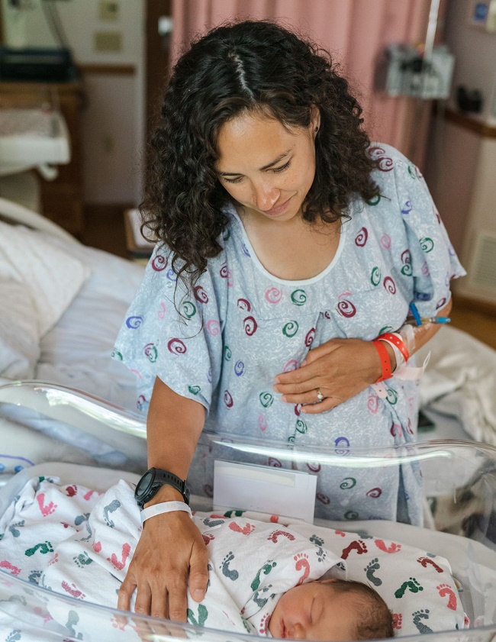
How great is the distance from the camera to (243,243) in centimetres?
119

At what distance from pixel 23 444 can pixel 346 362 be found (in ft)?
2.04

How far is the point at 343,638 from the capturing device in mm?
993

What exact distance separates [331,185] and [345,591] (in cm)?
63

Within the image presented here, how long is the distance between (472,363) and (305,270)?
4.00 feet

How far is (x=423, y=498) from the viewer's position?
1.28 meters

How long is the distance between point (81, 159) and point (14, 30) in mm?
774

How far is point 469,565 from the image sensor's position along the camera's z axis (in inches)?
44.8

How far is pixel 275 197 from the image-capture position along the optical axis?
1046 millimetres

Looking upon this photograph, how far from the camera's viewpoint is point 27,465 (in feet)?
4.45

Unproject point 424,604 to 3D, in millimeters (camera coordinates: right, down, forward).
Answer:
(259, 416, 1052)

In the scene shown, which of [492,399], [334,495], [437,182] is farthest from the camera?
[437,182]

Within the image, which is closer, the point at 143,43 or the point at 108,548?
the point at 108,548

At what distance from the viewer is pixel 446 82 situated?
325 centimetres

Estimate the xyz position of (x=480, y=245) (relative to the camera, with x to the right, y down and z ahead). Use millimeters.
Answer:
(1139, -370, 3518)

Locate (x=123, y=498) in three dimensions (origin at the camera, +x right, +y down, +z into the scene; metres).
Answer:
(-0.20, 0.28, 1.12)

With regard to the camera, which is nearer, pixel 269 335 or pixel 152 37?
pixel 269 335

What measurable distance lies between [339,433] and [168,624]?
1.71ft

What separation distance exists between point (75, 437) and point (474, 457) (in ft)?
2.39

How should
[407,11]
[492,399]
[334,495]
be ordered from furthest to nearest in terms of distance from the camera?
1. [407,11]
2. [492,399]
3. [334,495]

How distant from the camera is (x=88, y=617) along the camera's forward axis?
879mm

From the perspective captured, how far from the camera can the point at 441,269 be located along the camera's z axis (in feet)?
4.16
